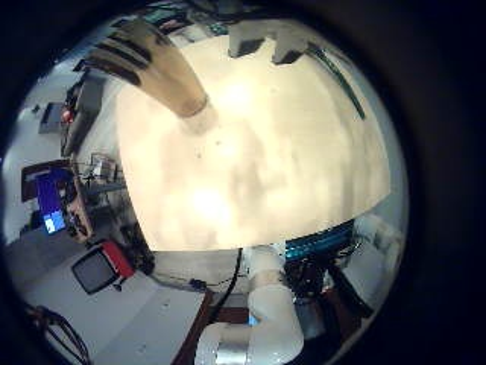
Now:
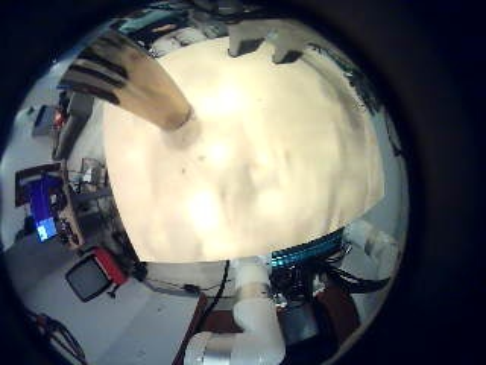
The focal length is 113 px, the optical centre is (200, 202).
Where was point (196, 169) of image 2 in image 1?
[212, 155]
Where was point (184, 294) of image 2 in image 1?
[190, 289]
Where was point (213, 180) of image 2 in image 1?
[229, 165]
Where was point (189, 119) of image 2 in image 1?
[205, 106]
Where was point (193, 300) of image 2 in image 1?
[200, 295]
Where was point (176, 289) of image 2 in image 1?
[183, 284]
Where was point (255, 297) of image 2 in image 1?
[271, 284]
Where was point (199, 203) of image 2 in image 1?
[214, 188]
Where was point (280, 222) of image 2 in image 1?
[294, 210]
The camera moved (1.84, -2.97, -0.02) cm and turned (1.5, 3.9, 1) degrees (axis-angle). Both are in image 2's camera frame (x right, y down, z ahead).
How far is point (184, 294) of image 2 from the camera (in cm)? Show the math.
Same point in image 1: (190, 289)
Lens distortion: too large to triangulate
Estimated depth ≈ 137.5 cm
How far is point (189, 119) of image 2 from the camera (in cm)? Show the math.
Same point in image 1: (205, 106)
Lens distortion: too large to triangulate
Estimated depth ≈ 24.9 cm
